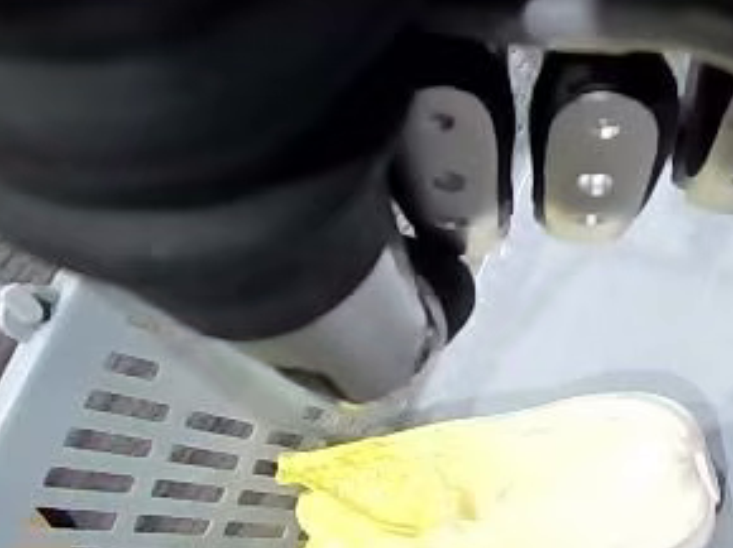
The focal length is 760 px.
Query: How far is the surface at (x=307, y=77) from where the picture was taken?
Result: About 62 millimeters from the camera.
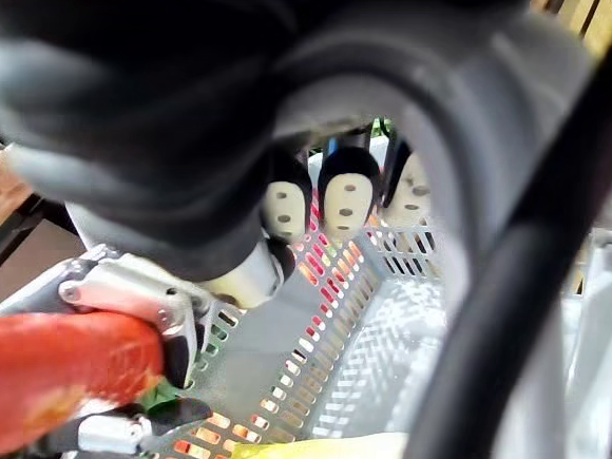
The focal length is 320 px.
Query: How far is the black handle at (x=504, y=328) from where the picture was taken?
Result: About 51 millimeters from the camera.
